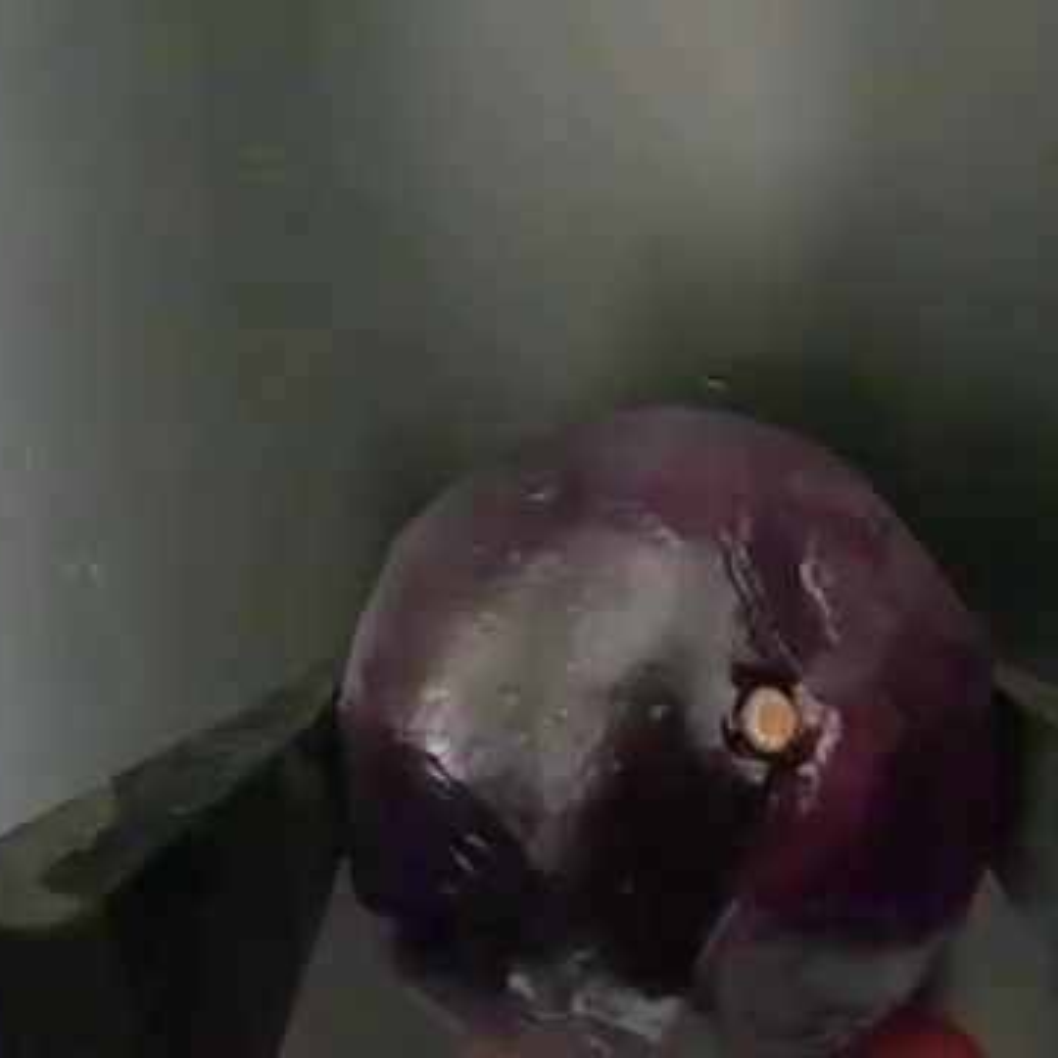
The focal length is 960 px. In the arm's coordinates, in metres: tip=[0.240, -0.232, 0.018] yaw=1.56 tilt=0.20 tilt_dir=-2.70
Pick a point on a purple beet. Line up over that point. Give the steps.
Purple beet: at (668, 703)
Going straight down, the gripper lands at: (663, 704)
Error right in the picture ≈ 0.000 m
Error up in the picture ≈ 0.009 m
Picture right, in the arm's axes = (cos(yaw), sin(yaw)) = (cos(1.56), sin(1.56)) = (0.011, 1.000)
Picture up, in the arm's axes = (-sin(yaw), cos(yaw)) = (-1.000, 0.011)
Move = error right × picture right + error up × picture up = 0.000 × (0.011, 1.000) + 0.009 × (-1.000, 0.011) = (-0.009, 0.000) m
Target = tip + move = (0.240, -0.232) + (-0.009, 0.000) = (0.231, -0.232) m
Distance to move = √((-0.009)² + 0.000²) = 0.009 m
Lined up already (within 0.02 m)? 0.009 < 0.02, so yes
